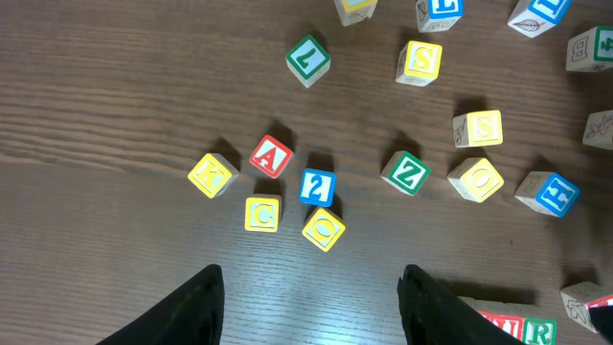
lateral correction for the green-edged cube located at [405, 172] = right
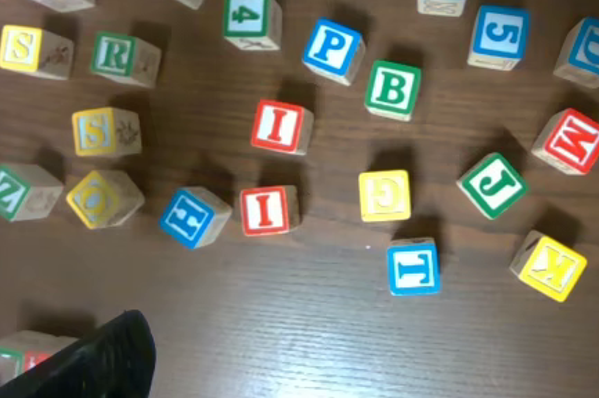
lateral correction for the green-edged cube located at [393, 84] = right
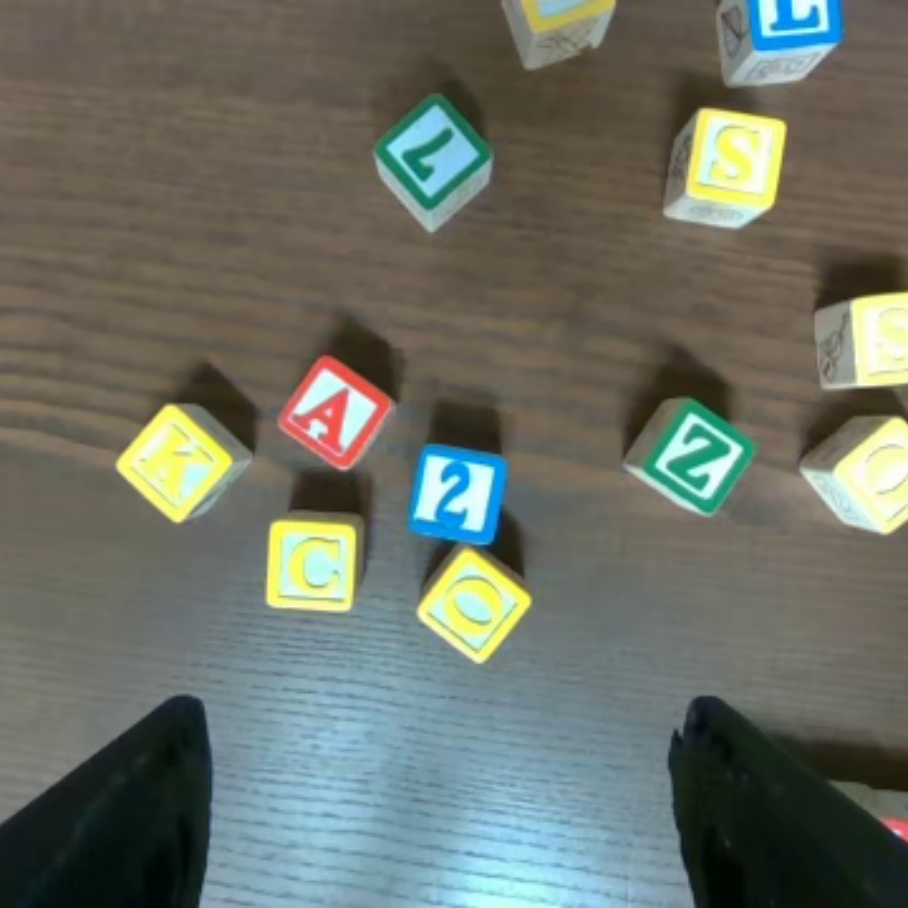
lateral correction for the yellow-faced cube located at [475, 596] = right
